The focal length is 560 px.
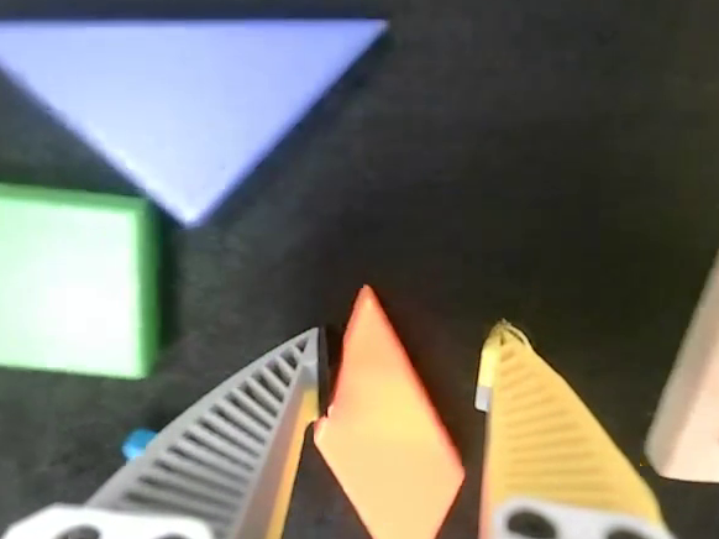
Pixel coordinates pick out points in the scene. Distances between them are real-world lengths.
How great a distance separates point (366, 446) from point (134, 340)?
0.06 metres

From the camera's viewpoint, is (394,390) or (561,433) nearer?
(561,433)

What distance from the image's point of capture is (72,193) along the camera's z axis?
111mm

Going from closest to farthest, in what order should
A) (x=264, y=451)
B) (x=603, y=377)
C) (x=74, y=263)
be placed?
(x=264, y=451), (x=74, y=263), (x=603, y=377)

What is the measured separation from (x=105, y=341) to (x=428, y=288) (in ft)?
0.23

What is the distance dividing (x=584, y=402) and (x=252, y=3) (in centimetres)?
11.3

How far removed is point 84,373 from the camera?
0.424 feet

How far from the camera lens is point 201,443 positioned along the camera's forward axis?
0.09 metres

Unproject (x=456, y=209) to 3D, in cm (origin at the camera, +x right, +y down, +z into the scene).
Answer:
(2.0, -1.2, 11.5)

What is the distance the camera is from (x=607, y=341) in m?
0.13

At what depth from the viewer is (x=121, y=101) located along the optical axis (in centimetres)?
10.0

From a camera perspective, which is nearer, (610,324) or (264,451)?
(264,451)

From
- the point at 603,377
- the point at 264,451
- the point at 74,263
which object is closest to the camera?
the point at 264,451

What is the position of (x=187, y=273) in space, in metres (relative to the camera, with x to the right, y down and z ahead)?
(-0.037, 0.001, 0.120)

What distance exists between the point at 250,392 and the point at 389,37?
6.9 cm

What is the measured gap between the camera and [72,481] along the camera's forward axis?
142mm

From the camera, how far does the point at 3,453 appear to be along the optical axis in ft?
0.45

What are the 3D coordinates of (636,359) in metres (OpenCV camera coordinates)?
(0.063, 0.020, 0.130)

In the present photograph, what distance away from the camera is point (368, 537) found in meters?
0.15

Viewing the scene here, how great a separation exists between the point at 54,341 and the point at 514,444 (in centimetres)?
9.3

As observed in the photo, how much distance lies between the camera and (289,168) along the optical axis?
11.1 cm

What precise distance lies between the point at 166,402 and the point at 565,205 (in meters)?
0.10
